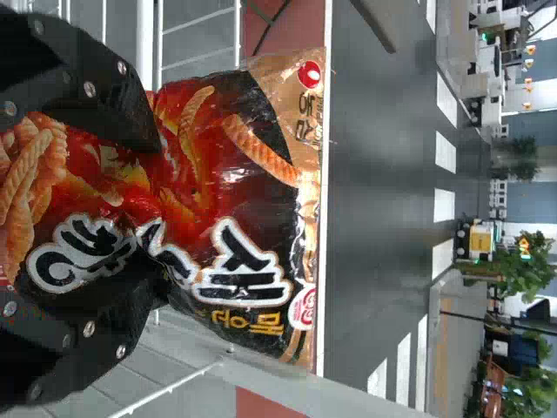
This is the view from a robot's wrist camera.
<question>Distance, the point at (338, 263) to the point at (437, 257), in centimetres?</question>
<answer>roughly 346.1 cm</answer>
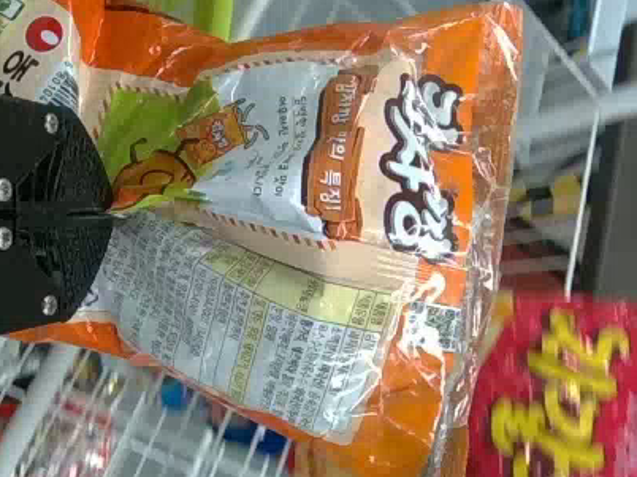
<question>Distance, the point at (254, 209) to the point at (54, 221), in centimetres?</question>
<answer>roughly 5.0 cm</answer>
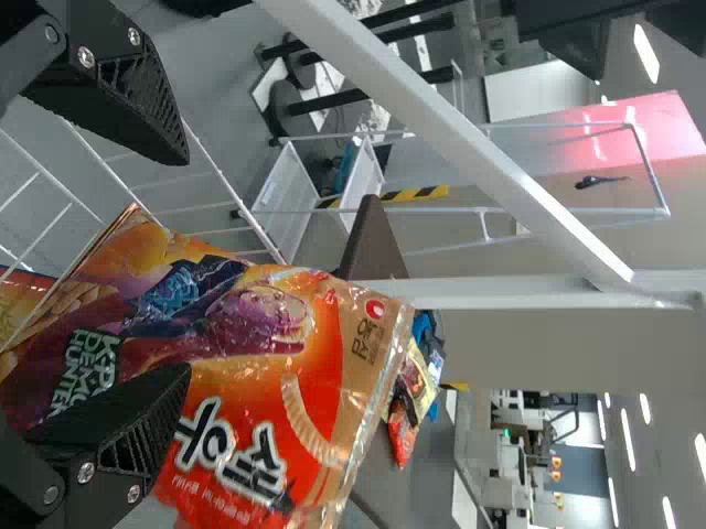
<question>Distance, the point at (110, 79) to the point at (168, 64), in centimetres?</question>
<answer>roughly 172.5 cm</answer>
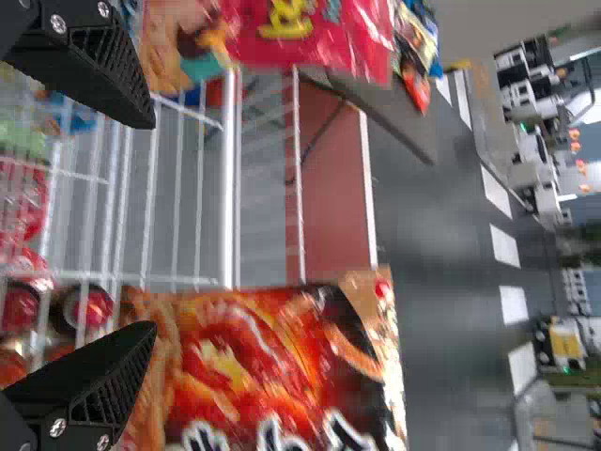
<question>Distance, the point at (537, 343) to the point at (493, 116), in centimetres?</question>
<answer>roughly 407.3 cm</answer>
